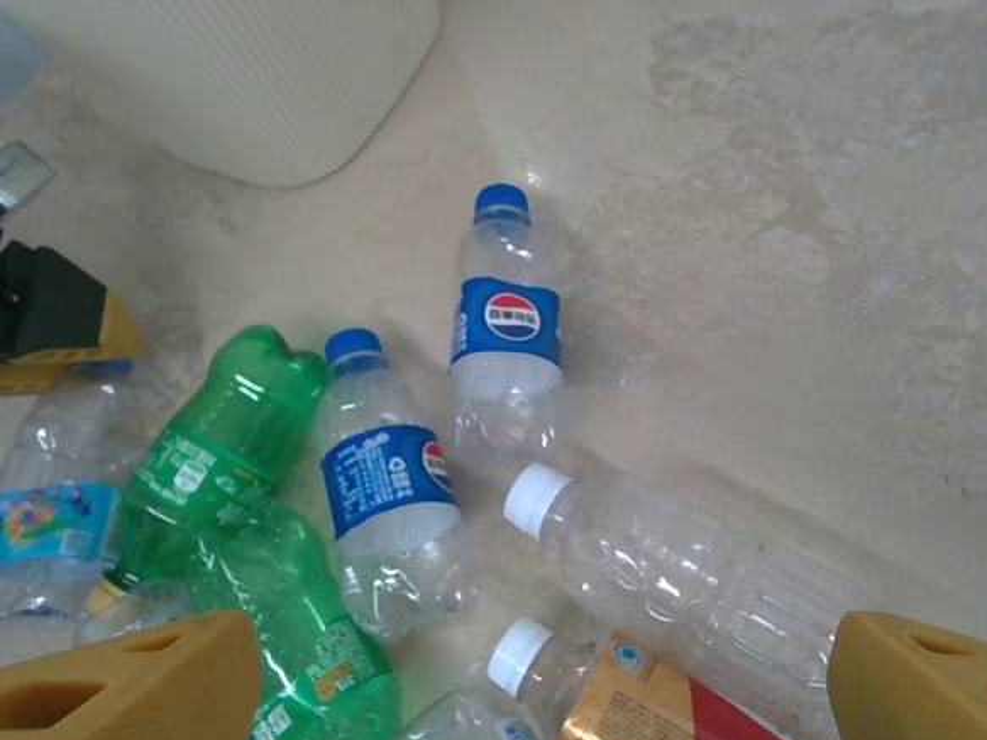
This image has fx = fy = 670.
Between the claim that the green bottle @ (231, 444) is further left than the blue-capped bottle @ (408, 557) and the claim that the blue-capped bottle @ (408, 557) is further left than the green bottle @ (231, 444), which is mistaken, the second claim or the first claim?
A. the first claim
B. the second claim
B
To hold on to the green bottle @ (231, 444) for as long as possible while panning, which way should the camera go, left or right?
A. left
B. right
A
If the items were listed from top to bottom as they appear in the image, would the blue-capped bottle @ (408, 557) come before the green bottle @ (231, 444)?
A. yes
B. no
B
